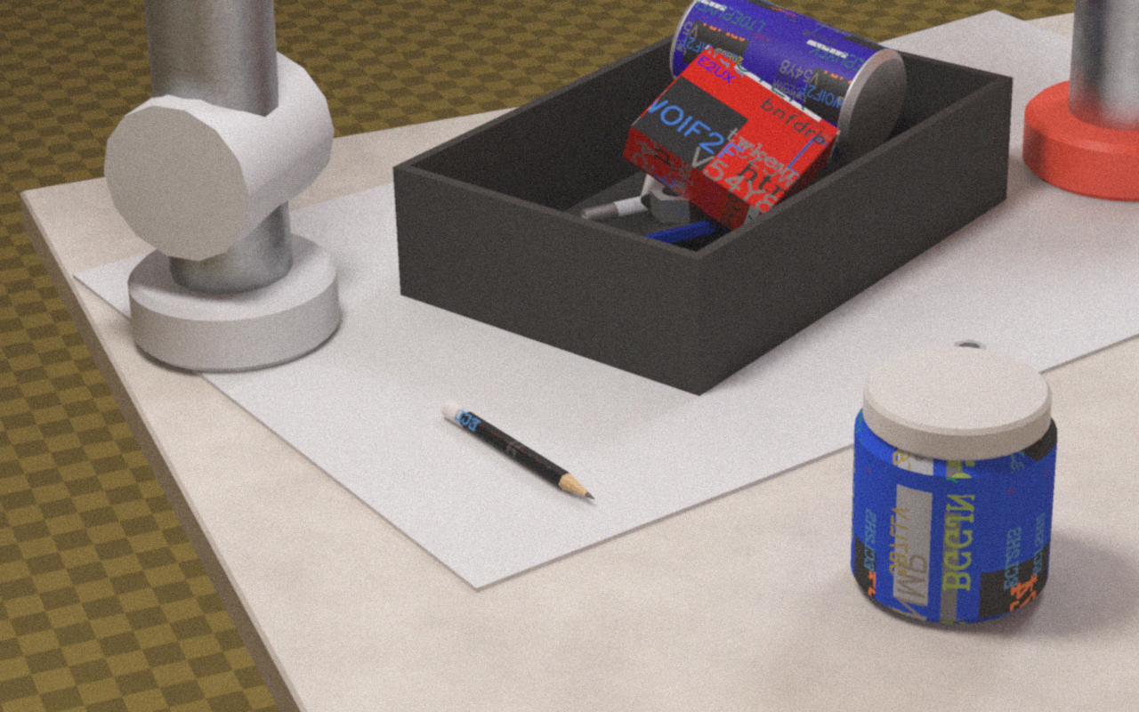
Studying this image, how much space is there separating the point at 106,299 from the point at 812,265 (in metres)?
0.38

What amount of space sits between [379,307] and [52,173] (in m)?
2.23

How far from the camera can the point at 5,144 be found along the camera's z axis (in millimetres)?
3631

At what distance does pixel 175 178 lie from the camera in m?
1.30

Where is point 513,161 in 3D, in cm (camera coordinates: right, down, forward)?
(-3.1, -10.8, 144.9)

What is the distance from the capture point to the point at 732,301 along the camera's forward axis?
4.263 feet

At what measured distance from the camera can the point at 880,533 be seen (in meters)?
1.10

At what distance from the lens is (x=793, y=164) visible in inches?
53.62

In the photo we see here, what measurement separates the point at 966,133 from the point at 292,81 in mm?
378

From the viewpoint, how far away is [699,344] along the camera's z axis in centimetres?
128.6

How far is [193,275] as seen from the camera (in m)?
1.34

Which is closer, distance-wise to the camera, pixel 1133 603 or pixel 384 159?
pixel 1133 603

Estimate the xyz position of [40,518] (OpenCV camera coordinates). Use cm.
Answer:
(-54.9, 16.8, 270.8)

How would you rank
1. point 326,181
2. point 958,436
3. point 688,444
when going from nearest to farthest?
point 958,436 → point 688,444 → point 326,181

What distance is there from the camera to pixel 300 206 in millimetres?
1529

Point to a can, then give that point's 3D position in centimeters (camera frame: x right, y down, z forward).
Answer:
[802, 65], at (12.8, -16.0, 143.4)

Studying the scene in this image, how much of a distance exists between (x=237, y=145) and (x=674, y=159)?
0.23 metres

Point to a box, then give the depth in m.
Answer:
[729, 141], 1.364 m

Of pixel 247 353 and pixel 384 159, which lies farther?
pixel 384 159
